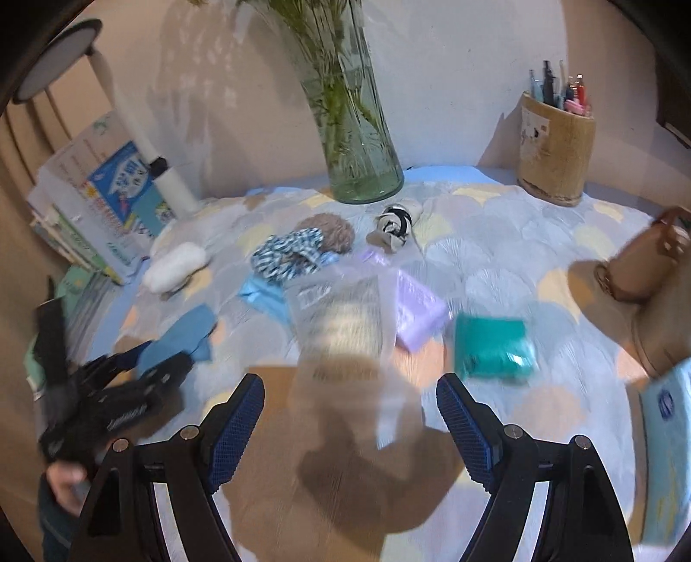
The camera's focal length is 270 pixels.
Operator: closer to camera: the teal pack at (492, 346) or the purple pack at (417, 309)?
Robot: teal pack
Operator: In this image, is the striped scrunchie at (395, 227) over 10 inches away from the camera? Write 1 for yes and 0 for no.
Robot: 0
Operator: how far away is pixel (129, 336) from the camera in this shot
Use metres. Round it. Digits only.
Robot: 0.27
